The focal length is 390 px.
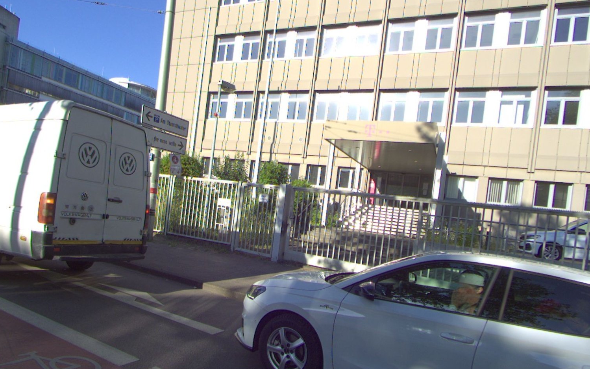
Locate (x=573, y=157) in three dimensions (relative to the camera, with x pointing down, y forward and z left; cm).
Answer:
(-139, 2299, -1550)

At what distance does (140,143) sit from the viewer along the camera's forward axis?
249 inches

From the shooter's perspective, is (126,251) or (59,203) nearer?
(59,203)

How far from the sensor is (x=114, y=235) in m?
5.80

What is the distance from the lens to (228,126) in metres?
31.7

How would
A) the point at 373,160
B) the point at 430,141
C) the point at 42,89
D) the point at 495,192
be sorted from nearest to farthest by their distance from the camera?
the point at 430,141 < the point at 373,160 < the point at 495,192 < the point at 42,89

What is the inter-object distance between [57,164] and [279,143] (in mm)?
25068

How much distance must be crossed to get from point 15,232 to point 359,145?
15.2 meters

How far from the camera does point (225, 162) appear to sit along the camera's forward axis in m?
26.2

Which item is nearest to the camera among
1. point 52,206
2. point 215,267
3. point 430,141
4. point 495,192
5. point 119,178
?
point 52,206

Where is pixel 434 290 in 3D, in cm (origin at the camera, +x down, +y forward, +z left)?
(118, 452, -159)

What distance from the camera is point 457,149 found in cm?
2523

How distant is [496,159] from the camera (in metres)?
24.3

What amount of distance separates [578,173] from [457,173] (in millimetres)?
6035

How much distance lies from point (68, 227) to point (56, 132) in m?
1.24

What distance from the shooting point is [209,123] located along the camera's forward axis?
3244cm

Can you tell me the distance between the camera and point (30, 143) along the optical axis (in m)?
5.16

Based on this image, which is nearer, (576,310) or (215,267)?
(576,310)

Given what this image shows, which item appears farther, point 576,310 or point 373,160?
point 373,160

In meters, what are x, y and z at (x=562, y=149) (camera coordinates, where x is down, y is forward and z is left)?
(-1.84, 23.25, -15.09)

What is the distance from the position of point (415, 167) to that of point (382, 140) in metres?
7.12

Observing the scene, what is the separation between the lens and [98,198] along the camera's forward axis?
5.55m

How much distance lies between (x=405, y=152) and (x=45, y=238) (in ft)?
54.1
